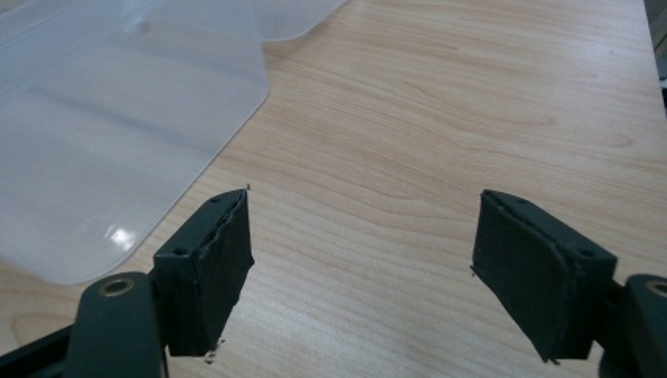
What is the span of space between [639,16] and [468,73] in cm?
17.7

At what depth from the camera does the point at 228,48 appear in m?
0.27

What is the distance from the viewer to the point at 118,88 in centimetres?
24.2

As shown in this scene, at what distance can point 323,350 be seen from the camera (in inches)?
5.32

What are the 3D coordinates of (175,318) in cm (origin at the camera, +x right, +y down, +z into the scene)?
(-3.1, 2.6, 6.8)

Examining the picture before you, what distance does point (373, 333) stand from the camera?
0.455 feet

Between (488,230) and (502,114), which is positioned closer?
(488,230)

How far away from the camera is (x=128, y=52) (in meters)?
0.27

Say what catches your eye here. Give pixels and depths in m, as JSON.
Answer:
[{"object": "box wall", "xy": [118, 133], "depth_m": 0.214}]

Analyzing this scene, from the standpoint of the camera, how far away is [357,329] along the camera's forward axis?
0.458 ft

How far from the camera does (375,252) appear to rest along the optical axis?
161 mm

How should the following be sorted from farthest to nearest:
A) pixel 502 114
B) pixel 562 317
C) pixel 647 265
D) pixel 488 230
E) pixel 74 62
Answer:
pixel 74 62 > pixel 502 114 > pixel 647 265 > pixel 488 230 > pixel 562 317

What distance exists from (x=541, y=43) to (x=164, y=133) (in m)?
0.29

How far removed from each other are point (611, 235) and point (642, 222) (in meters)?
0.02

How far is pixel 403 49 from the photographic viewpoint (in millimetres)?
266

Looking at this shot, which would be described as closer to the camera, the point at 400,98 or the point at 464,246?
the point at 464,246

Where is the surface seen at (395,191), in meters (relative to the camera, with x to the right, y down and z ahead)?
(0.033, 0.001, 0.182)

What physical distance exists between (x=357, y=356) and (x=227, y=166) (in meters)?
0.12
